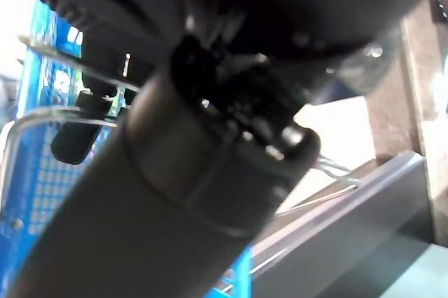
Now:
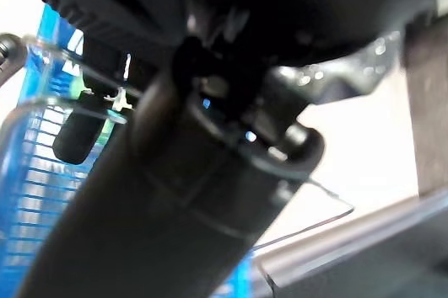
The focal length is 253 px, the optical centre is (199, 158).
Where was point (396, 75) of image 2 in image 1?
hidden
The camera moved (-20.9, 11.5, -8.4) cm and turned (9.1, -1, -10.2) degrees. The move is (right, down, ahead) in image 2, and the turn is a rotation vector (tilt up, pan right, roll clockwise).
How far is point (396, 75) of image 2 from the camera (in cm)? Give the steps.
In image 1: hidden, so can't triangulate
Depth ≈ 87.1 cm
